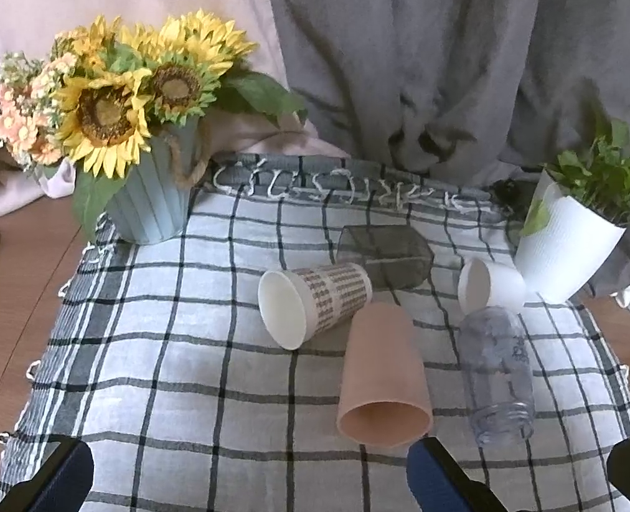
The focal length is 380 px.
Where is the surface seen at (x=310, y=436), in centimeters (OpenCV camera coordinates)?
(0.0, 14.3, 28.4)

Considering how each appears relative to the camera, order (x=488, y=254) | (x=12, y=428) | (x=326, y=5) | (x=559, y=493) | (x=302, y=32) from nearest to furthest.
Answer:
(x=12, y=428)
(x=559, y=493)
(x=326, y=5)
(x=302, y=32)
(x=488, y=254)

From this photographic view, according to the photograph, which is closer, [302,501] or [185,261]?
[302,501]

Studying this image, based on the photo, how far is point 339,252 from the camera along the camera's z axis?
0.439 metres

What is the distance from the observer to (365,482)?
25.9 centimetres

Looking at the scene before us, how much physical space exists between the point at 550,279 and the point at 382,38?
1.217 ft

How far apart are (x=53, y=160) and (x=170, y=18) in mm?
193

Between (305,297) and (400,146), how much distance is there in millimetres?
334

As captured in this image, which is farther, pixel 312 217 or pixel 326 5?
pixel 312 217

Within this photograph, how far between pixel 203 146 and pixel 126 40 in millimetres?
161

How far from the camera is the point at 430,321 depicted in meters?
0.404

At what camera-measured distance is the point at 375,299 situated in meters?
0.415

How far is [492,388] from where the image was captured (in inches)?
11.12

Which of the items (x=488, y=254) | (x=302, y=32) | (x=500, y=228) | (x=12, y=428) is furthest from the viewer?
(x=500, y=228)

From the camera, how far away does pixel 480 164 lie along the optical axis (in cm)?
52.6

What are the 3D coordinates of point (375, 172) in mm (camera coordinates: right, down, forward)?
(93, -126, 565)

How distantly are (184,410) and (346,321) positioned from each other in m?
0.181

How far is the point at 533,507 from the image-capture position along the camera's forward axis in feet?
0.818

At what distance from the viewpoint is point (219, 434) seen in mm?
272

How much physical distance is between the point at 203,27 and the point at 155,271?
27.9 cm

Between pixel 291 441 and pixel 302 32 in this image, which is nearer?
pixel 291 441

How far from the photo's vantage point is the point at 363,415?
0.941 feet

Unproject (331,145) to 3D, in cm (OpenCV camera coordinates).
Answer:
(3.0, -17.3, 58.5)
